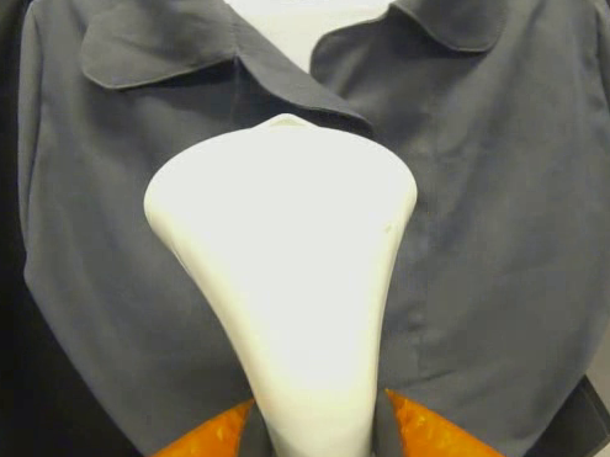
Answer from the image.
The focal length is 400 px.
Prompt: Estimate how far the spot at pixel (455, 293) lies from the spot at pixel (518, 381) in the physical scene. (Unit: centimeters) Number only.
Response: 12.8

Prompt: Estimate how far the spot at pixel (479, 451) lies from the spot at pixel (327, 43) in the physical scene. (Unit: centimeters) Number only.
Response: 21.8

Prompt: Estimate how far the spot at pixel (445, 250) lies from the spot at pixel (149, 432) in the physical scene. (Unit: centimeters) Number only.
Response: 28.6

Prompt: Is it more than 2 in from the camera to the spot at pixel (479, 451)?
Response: Yes.

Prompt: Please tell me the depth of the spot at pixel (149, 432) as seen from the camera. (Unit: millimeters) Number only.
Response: 278

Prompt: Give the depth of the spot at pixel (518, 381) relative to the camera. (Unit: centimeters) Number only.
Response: 28.6

